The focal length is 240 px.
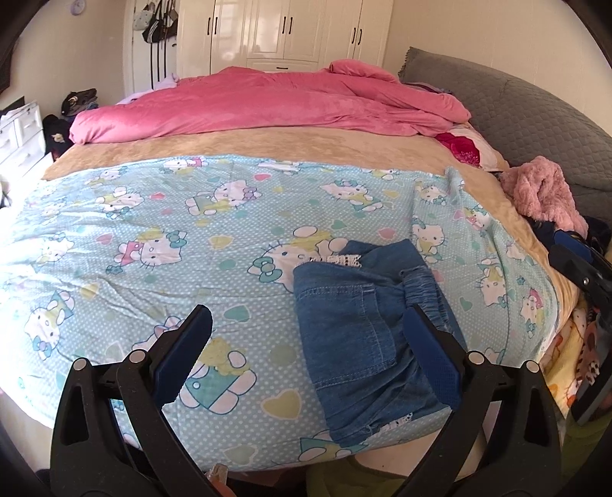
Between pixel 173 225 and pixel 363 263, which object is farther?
pixel 173 225

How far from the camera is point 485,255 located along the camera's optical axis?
36.7 cm

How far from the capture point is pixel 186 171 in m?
0.451

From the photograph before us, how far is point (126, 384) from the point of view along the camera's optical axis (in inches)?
1.78

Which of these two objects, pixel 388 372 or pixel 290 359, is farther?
pixel 290 359

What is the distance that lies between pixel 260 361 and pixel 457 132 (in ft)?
4.187

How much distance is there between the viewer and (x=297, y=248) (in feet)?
1.068

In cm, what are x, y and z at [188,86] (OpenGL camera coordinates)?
(-45.8, 61.8, -68.5)

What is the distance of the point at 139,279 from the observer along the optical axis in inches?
9.89

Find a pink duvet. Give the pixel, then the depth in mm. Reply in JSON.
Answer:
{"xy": [267, 103], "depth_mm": 680}

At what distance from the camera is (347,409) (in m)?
0.150

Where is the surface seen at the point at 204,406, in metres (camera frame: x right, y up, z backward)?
(-0.095, -0.152, -0.167)

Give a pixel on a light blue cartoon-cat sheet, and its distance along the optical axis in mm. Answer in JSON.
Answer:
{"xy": [172, 237], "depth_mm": 314}

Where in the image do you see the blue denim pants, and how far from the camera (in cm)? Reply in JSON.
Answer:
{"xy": [363, 328], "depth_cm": 19.6}

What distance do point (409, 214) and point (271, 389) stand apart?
395 mm

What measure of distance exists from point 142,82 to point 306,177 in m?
3.391

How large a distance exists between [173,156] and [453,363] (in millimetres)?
631

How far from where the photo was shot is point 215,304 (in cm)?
24.9

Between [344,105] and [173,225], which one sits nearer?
[173,225]

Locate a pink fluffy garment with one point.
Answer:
(543,191)

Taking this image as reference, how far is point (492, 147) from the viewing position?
0.931m

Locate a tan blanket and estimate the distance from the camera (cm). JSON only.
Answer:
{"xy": [267, 141], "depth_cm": 60.1}
